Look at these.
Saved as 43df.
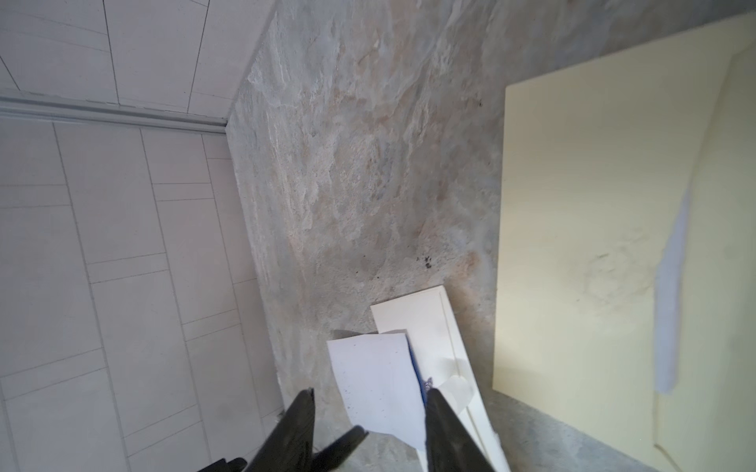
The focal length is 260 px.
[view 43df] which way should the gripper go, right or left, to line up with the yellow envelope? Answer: right
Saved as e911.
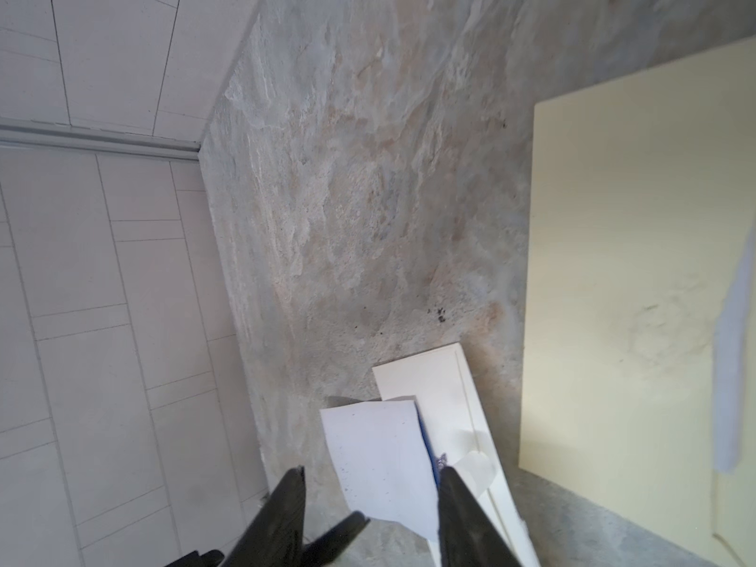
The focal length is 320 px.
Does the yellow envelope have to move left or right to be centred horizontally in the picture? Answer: left
